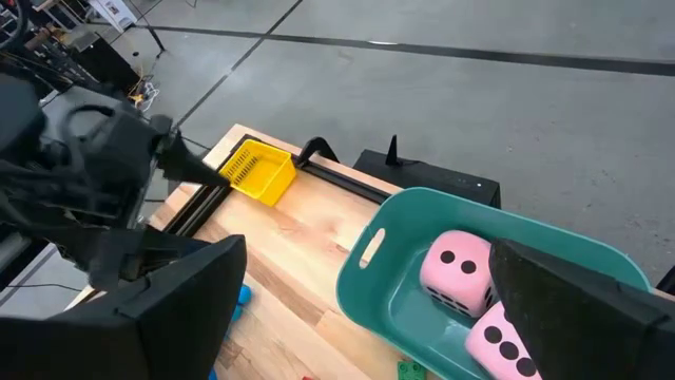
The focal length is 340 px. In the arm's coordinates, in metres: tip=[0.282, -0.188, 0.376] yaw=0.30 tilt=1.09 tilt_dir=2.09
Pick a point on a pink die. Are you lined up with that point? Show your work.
Pink die: at (496, 347)
Spot straight below the gripper: below the picture
Offset right in the picture ≈ 0.035 m
Offset up in the picture ≈ 0.041 m
Picture right, in the arm's axes = (cos(yaw), sin(yaw)) = (cos(0.30), sin(0.30)) = (0.955, 0.296)
Picture up, in the arm's axes = (-sin(yaw), cos(yaw)) = (-0.296, 0.955)
Move = offset right × picture right + offset up × picture up = 0.035 × (0.955, 0.296) + 0.041 × (-0.296, 0.955) = (0.021, 0.050) m
New position = tip + move = (0.282, -0.188) + (0.021, 0.050) = (0.303, -0.138) m
Length of the move = √(0.021² + 0.050²) = 0.054 m
Lined up (within 0.02 m)? 0.054 ≥ 0.02, so no
